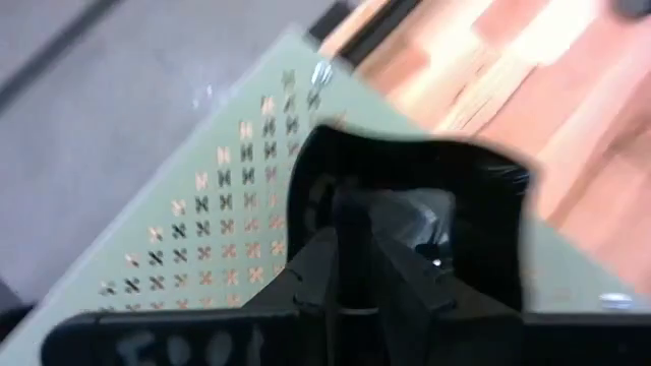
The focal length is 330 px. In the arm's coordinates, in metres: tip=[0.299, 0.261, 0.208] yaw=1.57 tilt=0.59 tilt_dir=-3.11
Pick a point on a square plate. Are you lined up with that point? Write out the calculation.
Square plate: at (408, 224)
Spot straight below the gripper: (346, 258)
Offset right in the picture ~ 0.021 m
Offset up in the picture ~ 0.009 m
Picture right, in the arm's axes = (cos(yaw), sin(yaw)) = (cos(1.57), sin(1.57)) = (0.001, 1.000)
Picture up, in the arm's axes = (-sin(yaw), cos(yaw)) = (-1.000, 0.001)
Move = offset right * picture right + offset up * picture up = 0.021 * (0.001, 1.000) + 0.009 * (-1.000, 0.001) = (-0.009, 0.021) m
Goal = tip + move = (0.299, 0.261) + (-0.009, 0.021) = (0.290, 0.282) m
Distance to move = sqrt((-0.009)**2 + 0.021**2) = 0.023 m
Lined up (within 0.02 m)? 0.023 >= 0.02, so no
